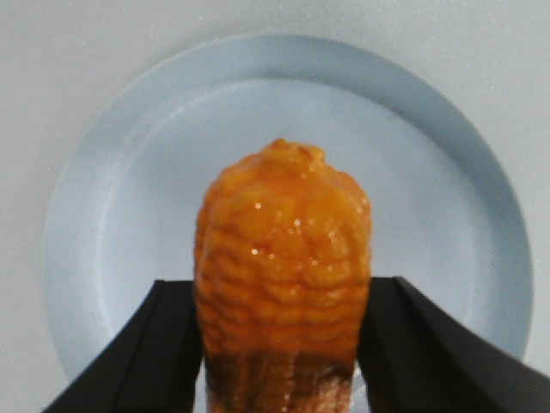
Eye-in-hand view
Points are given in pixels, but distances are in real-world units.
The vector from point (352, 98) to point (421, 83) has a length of 0.026 m.
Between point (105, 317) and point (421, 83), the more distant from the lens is point (105, 317).
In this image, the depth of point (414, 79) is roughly 0.152 m.
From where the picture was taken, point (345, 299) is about 0.090 m away.
